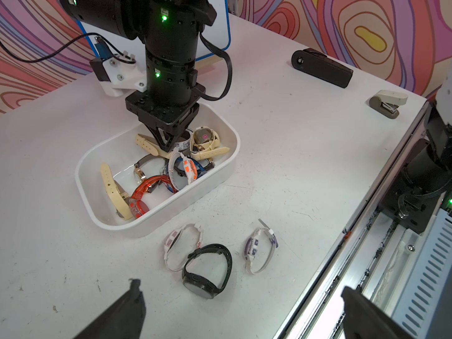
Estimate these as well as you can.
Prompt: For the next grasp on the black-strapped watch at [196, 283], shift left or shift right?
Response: left

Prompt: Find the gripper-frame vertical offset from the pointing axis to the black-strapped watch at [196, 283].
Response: down 12.9 cm

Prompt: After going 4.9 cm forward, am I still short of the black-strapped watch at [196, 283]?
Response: yes

